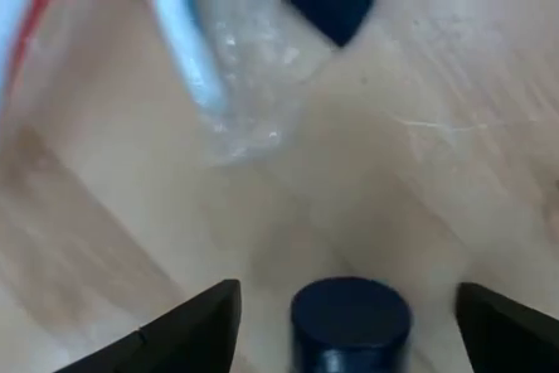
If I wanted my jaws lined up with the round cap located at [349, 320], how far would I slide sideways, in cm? left 0.2 cm
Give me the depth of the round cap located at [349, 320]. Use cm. 9.5 cm
